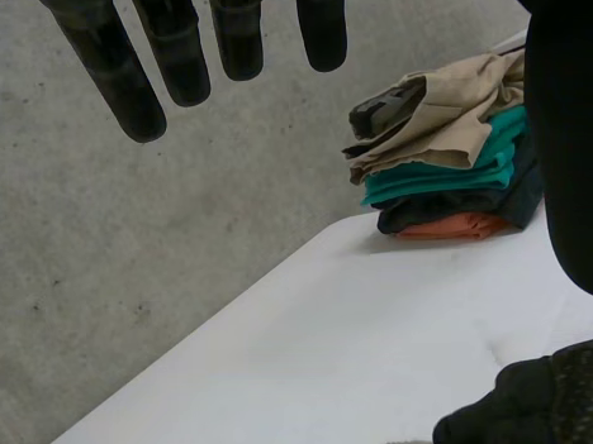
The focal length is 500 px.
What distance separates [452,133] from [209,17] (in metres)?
0.535

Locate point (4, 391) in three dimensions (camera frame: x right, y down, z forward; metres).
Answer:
(-0.345, 0.202, 0.605)

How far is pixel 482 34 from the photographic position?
162.7 centimetres

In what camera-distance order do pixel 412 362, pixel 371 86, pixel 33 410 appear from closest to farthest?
pixel 412 362 → pixel 33 410 → pixel 371 86

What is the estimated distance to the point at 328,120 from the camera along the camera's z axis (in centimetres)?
105.5

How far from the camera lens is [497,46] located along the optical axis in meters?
1.661

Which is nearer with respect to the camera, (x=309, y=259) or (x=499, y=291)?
(x=499, y=291)

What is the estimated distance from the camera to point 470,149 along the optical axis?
1.681 feet

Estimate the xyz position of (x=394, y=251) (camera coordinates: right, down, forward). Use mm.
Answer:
(138, 41, 692)

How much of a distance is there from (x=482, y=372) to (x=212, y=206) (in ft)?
1.834

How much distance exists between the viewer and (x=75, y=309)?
0.670 meters

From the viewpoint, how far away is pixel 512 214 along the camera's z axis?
22.02 inches

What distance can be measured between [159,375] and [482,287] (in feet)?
1.423

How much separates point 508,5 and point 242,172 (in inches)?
58.59

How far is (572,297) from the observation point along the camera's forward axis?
0.406 m

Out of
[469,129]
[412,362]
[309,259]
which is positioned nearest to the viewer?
[412,362]

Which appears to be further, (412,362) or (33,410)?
(33,410)

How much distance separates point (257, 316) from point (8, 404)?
1.031 feet

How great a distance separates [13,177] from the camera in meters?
0.644

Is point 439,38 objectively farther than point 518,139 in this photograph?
Yes

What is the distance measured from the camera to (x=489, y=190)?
1.831 feet

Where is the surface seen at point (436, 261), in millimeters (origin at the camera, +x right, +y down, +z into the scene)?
(171, 48, 595)

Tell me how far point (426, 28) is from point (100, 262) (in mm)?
1108
